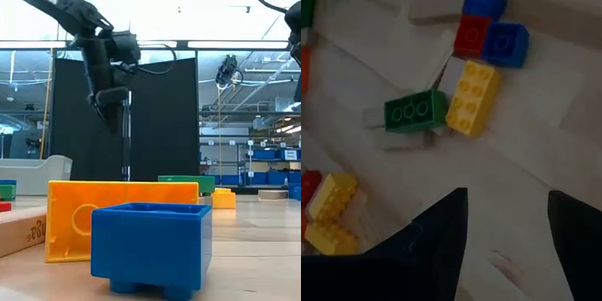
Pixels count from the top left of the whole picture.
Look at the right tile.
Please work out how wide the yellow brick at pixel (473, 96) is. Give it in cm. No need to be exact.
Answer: 4
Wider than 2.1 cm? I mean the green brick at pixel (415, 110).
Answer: yes
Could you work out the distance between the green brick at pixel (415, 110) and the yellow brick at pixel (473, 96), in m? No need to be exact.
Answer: 0.06
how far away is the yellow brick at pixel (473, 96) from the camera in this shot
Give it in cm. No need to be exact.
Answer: 25
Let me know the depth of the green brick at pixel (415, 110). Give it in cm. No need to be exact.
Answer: 26
